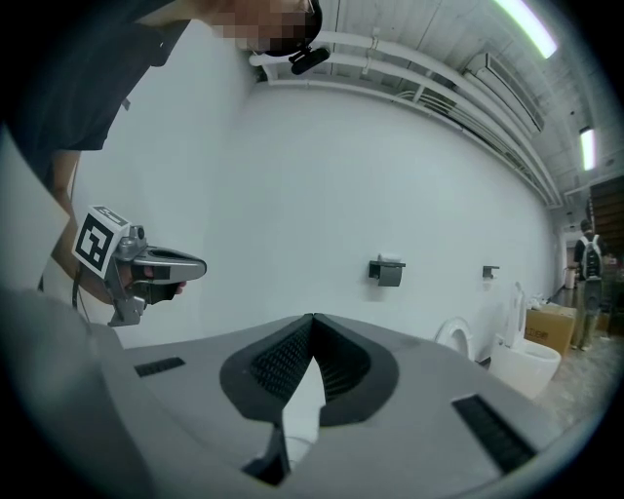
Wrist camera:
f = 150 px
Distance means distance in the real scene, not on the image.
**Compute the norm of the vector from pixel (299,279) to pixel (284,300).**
6.3 inches

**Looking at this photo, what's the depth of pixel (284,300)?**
32.5 inches

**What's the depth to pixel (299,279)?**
33.0 inches

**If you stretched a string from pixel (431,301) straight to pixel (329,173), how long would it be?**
44.5 inches

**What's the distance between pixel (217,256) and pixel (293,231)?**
20.6 inches

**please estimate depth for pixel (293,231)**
34.0 inches

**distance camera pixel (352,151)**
36.5 inches

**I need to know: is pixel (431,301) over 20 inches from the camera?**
Yes

